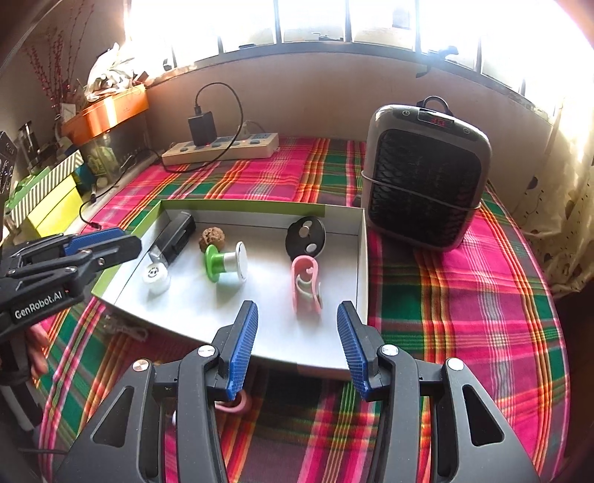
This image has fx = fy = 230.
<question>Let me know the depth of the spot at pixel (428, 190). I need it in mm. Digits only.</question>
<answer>165</answer>
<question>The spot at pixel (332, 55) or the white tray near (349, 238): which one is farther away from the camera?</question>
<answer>spot at pixel (332, 55)</answer>
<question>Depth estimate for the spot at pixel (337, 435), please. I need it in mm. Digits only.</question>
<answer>109</answer>
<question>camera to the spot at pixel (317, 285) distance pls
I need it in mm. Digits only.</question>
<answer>176</answer>
